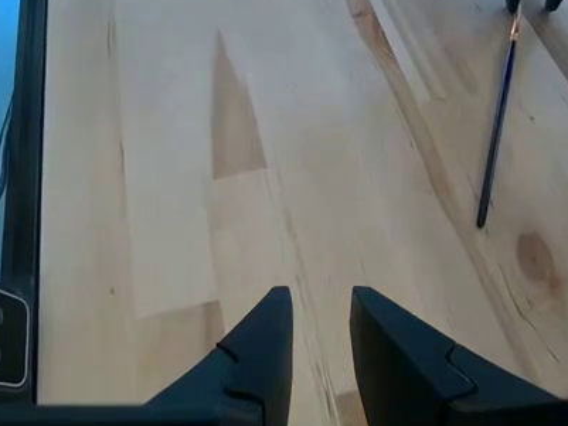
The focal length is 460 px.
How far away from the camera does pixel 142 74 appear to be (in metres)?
0.306

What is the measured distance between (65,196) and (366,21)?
8.60 inches

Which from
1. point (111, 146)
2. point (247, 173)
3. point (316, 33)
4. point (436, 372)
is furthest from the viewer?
point (316, 33)

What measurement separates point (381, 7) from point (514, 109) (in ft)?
0.373

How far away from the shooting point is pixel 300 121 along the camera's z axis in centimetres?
27.3

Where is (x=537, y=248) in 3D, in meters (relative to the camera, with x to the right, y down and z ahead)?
(0.123, 0.017, 0.222)

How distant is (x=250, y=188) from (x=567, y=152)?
0.562 ft

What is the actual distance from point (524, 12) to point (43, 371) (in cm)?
34.8

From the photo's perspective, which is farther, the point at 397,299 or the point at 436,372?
the point at 397,299

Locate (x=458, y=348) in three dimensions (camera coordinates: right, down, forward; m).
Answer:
(0.027, 0.021, 0.071)

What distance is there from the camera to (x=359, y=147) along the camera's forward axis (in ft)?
0.854

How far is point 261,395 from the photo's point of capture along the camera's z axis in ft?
0.190

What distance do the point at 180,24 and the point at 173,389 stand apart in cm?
31.2

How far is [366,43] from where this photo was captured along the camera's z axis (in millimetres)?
296

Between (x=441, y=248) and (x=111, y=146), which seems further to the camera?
(x=111, y=146)

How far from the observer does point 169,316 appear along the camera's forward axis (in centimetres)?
22.7

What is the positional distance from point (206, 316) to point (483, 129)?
18.1cm

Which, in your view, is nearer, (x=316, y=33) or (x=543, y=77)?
(x=543, y=77)

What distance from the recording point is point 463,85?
0.272 meters

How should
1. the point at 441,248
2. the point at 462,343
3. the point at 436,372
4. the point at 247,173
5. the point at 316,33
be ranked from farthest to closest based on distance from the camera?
the point at 316,33, the point at 247,173, the point at 441,248, the point at 462,343, the point at 436,372

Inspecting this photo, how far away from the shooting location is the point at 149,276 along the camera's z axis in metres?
0.238

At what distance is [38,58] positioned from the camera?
0.324 meters

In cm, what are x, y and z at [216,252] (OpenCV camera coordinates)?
(-3.6, 2.1, 24.0)
